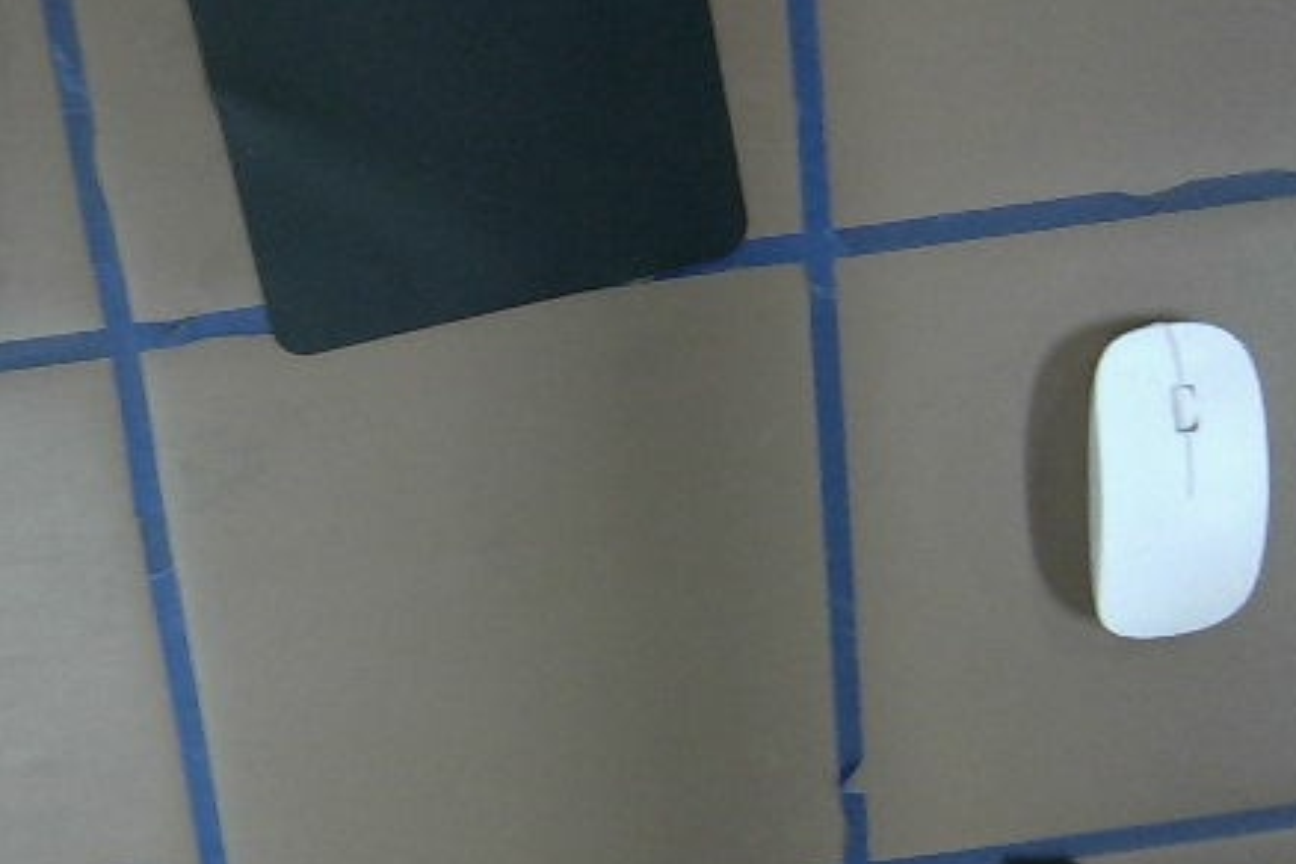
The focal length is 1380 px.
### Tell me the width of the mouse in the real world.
about 0.062 m

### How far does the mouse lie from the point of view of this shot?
about 0.465 m

